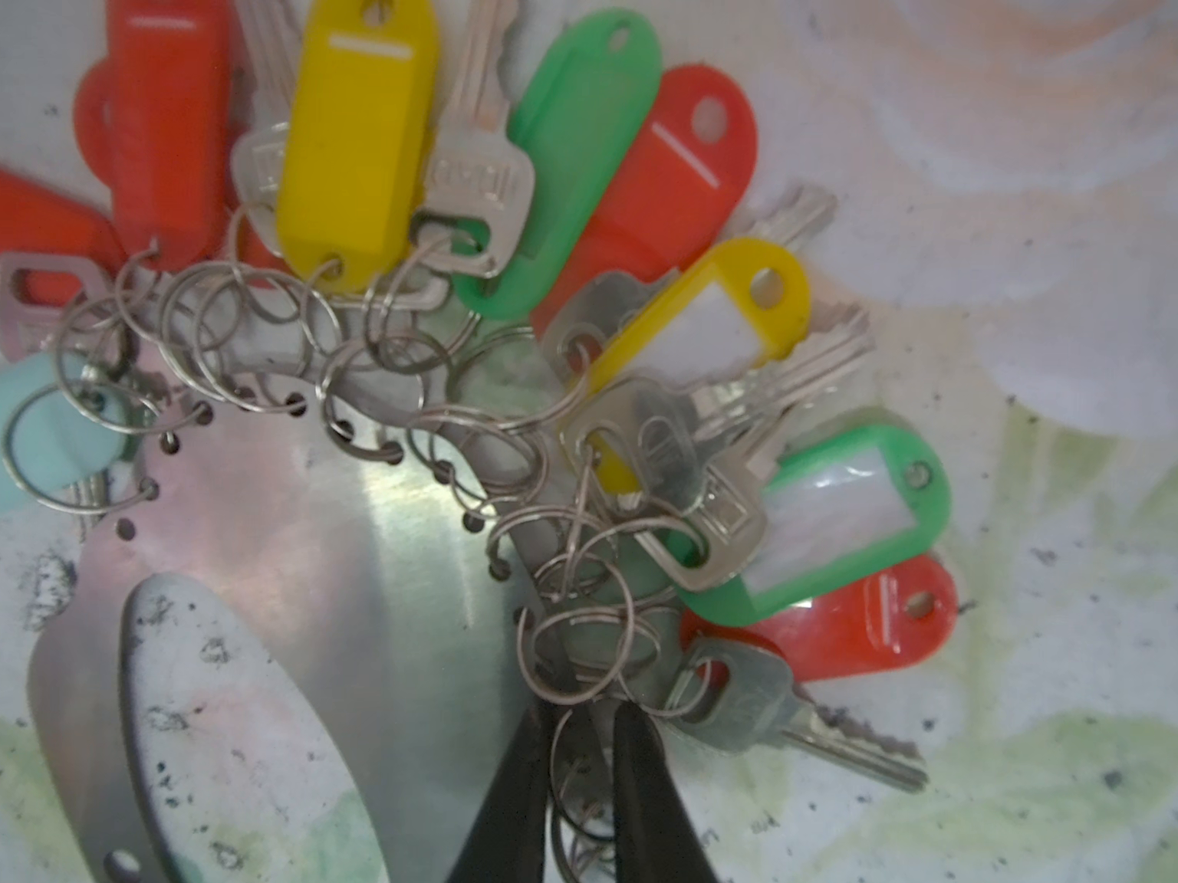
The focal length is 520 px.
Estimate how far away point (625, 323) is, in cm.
8.7
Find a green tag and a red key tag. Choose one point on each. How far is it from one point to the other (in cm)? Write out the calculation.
Green tag: pixel (579, 116), depth ≈ 8.1 cm
Red key tag: pixel (681, 180), depth ≈ 8.4 cm
Difference across the image ≈ 1.8 cm
Depth difference = 8.4 - 8.1 = 0.3 cm
Straight-line distance = √(difference across the image² + depth difference²) = √(1.8² + 0.3²) = 1.8 cm
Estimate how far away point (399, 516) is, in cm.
9.6
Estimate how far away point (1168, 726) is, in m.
0.10
